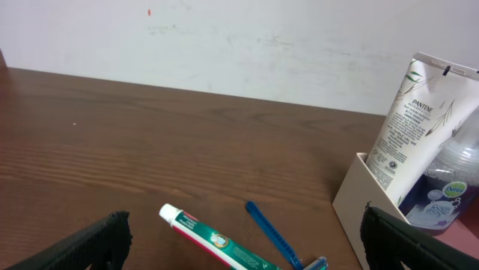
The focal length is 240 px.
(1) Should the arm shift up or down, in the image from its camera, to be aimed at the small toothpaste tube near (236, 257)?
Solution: down
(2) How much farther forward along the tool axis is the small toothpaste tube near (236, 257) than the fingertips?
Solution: roughly 9.6 centimetres
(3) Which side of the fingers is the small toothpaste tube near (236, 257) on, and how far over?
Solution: left 0.4 centimetres
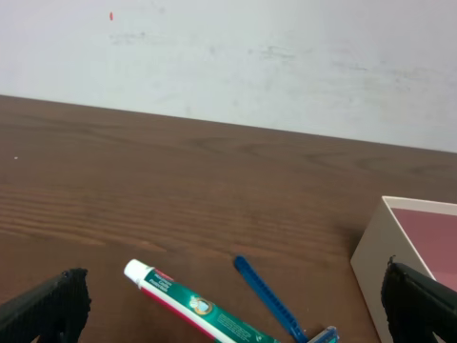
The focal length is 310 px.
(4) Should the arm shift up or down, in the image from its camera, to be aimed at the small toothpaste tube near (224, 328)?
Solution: down
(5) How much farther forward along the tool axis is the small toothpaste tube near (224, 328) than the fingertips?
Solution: roughly 9.4 centimetres
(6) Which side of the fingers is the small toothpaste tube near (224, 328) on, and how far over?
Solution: left 0.4 centimetres
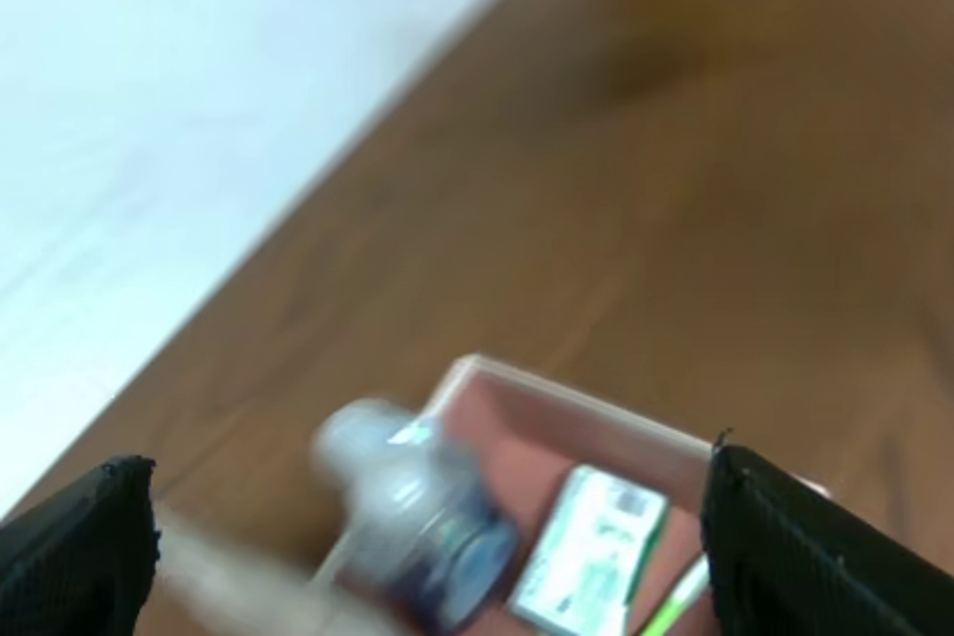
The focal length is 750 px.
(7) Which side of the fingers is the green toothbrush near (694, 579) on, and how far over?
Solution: right 3.3 centimetres
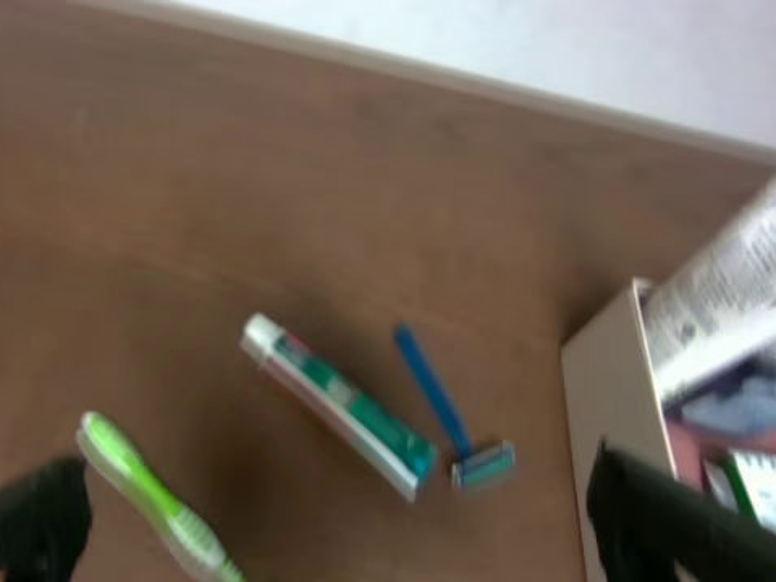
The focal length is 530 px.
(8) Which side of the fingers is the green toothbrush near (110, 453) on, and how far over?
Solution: left 12.6 centimetres
